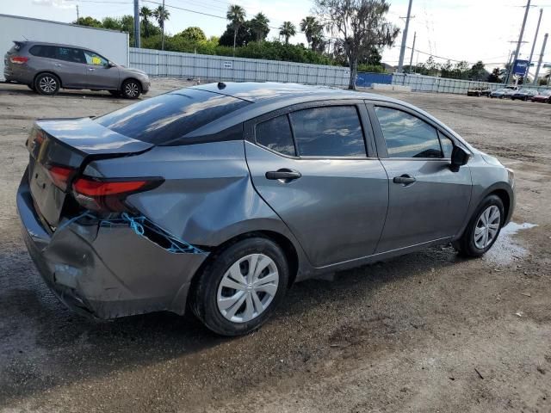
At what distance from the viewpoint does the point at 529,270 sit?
186 inches

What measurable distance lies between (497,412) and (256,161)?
2015 millimetres

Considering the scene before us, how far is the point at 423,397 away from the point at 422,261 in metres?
2.18

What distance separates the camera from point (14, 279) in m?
3.69

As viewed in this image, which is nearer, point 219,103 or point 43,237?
point 43,237

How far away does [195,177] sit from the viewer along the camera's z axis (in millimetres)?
2764

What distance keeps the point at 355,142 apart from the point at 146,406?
2300 millimetres

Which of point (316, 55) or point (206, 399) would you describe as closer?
point (206, 399)

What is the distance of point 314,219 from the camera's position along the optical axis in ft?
10.7

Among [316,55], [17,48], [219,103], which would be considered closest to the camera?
[219,103]

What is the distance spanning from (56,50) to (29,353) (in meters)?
15.3

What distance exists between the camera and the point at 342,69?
45.6m

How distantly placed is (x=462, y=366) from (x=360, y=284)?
122 centimetres

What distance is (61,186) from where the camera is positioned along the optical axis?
8.88 feet

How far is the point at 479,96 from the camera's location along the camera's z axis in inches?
2232

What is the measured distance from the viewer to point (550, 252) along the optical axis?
526 centimetres

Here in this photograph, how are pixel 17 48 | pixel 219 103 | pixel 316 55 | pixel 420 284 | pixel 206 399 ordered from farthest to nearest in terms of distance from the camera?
pixel 316 55 > pixel 17 48 > pixel 420 284 > pixel 219 103 > pixel 206 399

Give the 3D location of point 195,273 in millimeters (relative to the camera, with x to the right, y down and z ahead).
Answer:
(-480, 402, 2855)

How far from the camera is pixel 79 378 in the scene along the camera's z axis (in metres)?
2.67

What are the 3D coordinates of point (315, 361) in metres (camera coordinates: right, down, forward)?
(0.25, 0.98, 2.99)

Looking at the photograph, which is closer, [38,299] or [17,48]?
[38,299]

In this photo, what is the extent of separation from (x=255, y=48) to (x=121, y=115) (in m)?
55.8

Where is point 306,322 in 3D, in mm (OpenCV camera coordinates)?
(228, 842, 3443)
